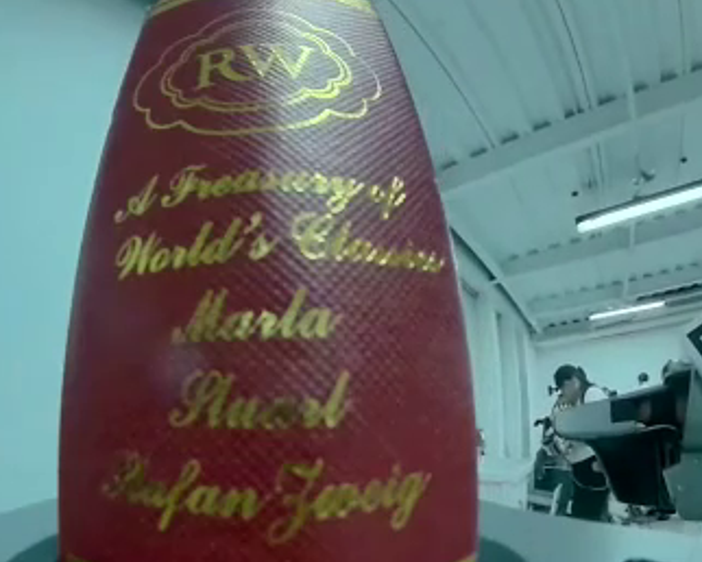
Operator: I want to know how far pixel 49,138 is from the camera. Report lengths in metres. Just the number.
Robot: 0.71
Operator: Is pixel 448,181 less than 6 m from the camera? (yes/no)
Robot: yes
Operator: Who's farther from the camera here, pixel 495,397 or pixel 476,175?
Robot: pixel 495,397
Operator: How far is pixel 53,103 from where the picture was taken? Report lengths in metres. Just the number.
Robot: 0.74
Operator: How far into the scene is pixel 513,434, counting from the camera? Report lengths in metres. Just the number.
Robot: 4.07
